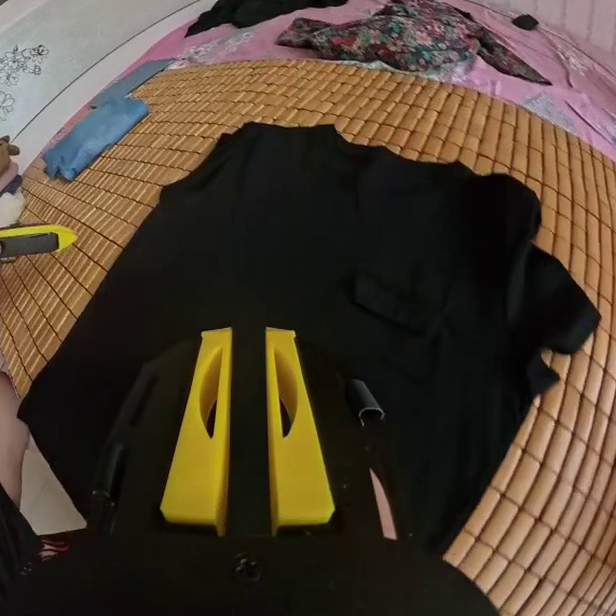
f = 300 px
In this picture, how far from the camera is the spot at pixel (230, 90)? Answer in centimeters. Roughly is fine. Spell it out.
fifty-one centimetres
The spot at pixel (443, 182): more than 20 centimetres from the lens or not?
yes
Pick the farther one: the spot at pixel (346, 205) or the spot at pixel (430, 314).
the spot at pixel (346, 205)
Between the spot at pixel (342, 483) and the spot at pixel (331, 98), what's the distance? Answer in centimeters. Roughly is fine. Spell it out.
fifty-four centimetres
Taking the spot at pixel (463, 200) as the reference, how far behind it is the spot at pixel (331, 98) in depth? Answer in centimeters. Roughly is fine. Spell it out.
thirteen centimetres
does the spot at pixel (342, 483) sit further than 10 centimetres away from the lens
no
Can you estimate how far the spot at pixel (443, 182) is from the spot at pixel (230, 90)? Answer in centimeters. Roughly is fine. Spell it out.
forty-six centimetres
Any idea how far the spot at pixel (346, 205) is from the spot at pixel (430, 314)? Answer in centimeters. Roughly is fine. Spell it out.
fifteen centimetres
